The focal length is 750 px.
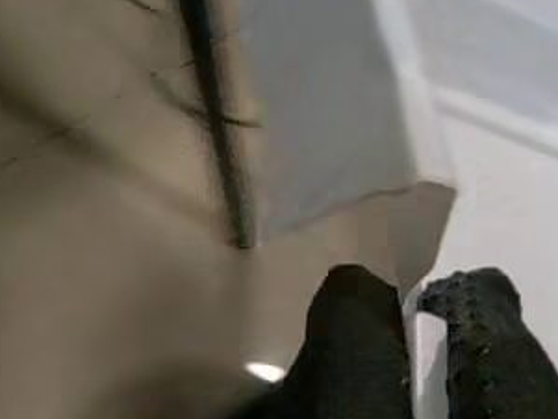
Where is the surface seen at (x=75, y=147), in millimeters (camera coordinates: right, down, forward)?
(-241, -74, 935)

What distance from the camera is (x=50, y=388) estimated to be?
2.694 ft

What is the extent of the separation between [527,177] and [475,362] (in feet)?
0.415

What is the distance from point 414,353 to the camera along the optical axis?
0.081 m

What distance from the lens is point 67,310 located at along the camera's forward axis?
0.850 meters

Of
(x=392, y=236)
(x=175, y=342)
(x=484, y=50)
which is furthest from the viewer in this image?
(x=175, y=342)

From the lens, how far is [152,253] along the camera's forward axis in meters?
0.870

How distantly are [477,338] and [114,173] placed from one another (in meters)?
0.871

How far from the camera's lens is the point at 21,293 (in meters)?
0.860

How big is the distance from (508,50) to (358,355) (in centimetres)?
14.0

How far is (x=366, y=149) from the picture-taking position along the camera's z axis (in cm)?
9.5

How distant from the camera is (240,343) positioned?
82.3 centimetres

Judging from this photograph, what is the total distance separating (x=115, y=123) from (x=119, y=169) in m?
0.066

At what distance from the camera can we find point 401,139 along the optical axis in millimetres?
90

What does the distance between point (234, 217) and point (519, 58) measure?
25.73 inches

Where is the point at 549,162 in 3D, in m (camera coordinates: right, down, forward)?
(0.073, -0.013, 0.197)

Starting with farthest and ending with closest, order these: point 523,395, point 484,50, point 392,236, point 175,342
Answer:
point 175,342
point 484,50
point 392,236
point 523,395

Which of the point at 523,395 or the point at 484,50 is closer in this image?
the point at 523,395

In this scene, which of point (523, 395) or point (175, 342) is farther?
point (175, 342)

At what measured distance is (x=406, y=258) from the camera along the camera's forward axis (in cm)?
8.9

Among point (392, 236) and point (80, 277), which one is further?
point (80, 277)

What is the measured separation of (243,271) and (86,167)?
9.12 inches

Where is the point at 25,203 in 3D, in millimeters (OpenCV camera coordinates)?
(-290, -7, 905)
